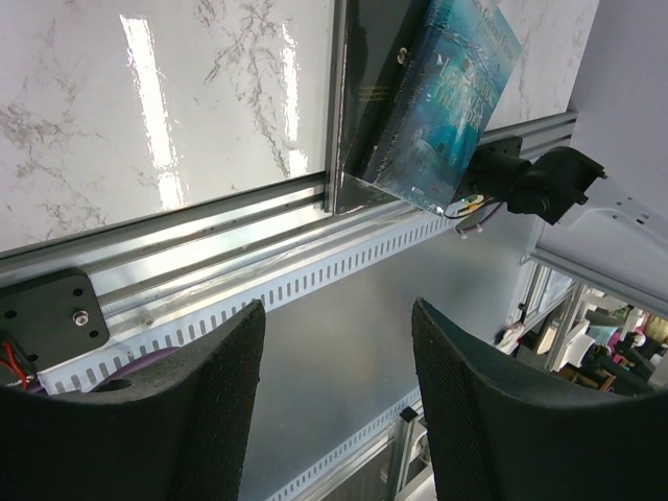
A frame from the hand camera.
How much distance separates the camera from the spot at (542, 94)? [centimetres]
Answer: 63.4 cm
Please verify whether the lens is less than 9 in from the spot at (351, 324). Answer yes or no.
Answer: no
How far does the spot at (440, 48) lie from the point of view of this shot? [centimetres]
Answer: 37.9 cm
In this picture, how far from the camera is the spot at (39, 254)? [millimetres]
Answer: 278 mm
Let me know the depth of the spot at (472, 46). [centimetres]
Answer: 40.7 cm
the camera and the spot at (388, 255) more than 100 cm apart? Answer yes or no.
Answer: no
